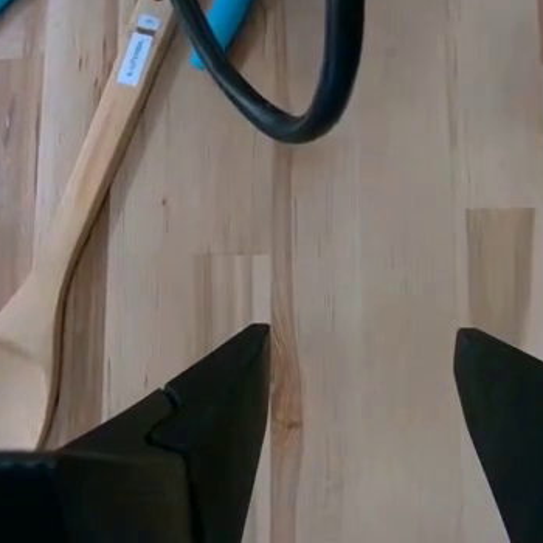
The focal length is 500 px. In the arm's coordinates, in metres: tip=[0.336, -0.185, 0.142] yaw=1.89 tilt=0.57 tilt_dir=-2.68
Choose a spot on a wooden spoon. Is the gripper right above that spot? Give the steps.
Wooden spoon: pixel (50, 303)
Spot straight below the gripper: (363, 368)
Error right in the image ≈ -0.162 m
Error up in the image ≈ 0.035 m
Image right, in the arm's axes = (cos(yaw), sin(yaw)) = (cos(1.89), sin(1.89)) = (-0.314, 0.949)
Image up, in the arm's axes = (-sin(yaw), cos(yaw)) = (-0.949, -0.314)
Move = error right × image right + error up × image up = -0.162 × (-0.314, 0.949) + 0.035 × (-0.949, -0.314) = (0.018, -0.165) m
Target = tip + move = (0.336, -0.185) + (0.018, -0.165) = (0.354, -0.350) m
Distance to move = √(0.018² + (-0.165)²) = 0.166 m
Lined up (within 0.02 m)? 0.166 ≥ 0.02, so no
